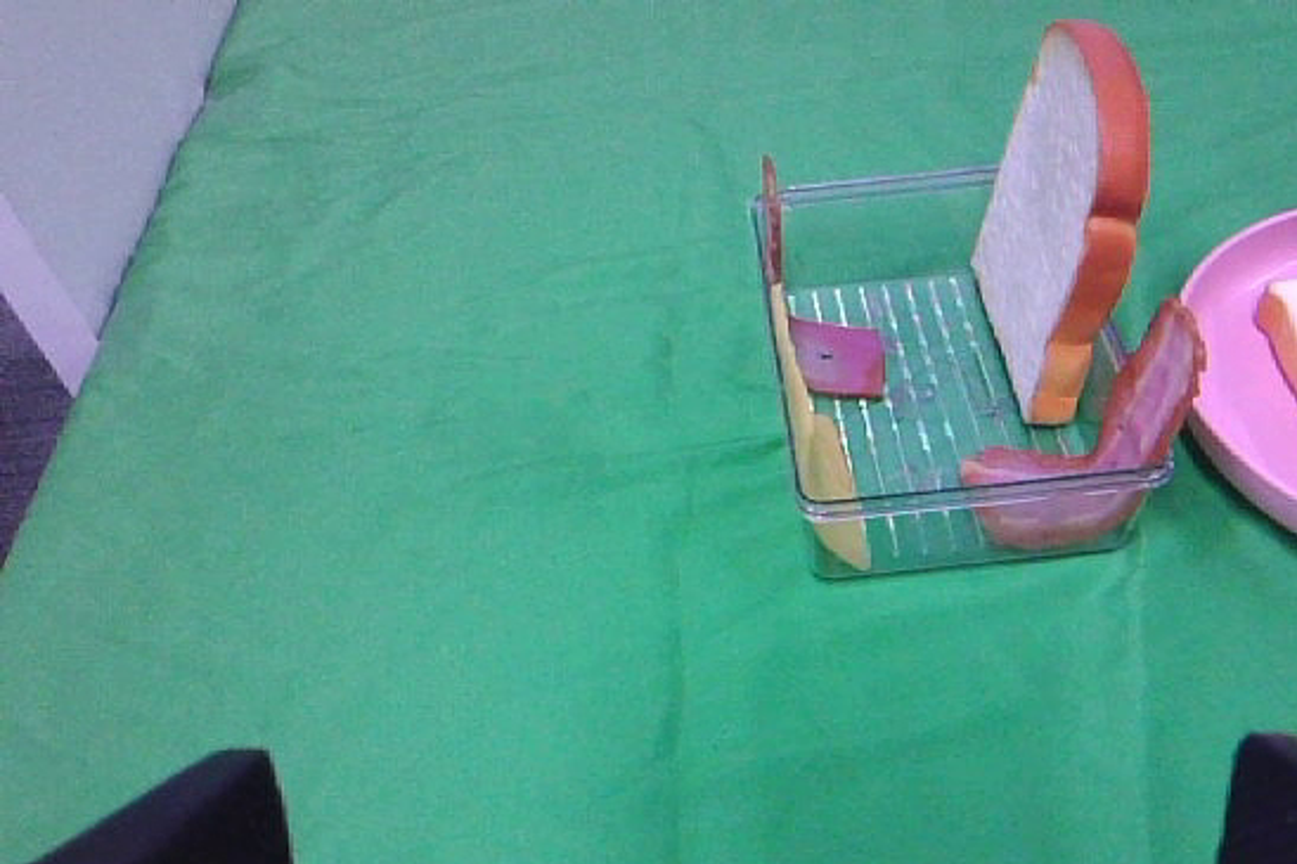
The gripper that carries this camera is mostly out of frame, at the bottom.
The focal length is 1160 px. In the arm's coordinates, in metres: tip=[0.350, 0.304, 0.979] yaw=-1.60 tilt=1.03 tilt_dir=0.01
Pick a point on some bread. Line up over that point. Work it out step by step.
Bread: pixel (1054, 249)
Where the gripper would land: below the image
Offset right in the image ≈ 0.109 m
Offset up in the image ≈ 0.307 m
Image right, in the arm's axes = (cos(yaw), sin(yaw)) = (cos(-1.60), sin(-1.60)) = (-0.029, -1.000)
Image up, in the arm's axes = (-sin(yaw), cos(yaw)) = (1.000, -0.029)
Move = offset right × image right + offset up × image up = 0.109 × (-0.029, -1.000) + 0.307 × (1.000, -0.029) = (0.304, -0.118) m
New position = tip + move = (0.350, 0.304) + (0.304, -0.118) = (0.654, 0.186) m
Length of the move = √(0.304² + (-0.118)²) = 0.326 m
Already lined up (within 0.02 m)? 0.326 ≥ 0.02, so no
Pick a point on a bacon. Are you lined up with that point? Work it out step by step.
Bacon: pixel (1153, 389)
Where the gripper would land: below the image
Offset right in the image ≈ 0.135 m
Offset up in the image ≈ 0.241 m
Image right, in the arm's axes = (cos(yaw), sin(yaw)) = (cos(-1.60), sin(-1.60)) = (-0.029, -1.000)
Image up, in the arm's axes = (-sin(yaw), cos(yaw)) = (1.000, -0.029)
Move = offset right × image right + offset up × image up = 0.135 × (-0.029, -1.000) + 0.241 × (1.000, -0.029) = (0.237, -0.142) m
New position = tip + move = (0.350, 0.304) + (0.237, -0.142) = (0.587, 0.162) m
Length of the move = √(0.237² + (-0.142)²) = 0.276 m
Lined up (within 0.02 m)? 0.276 ≥ 0.02, so no
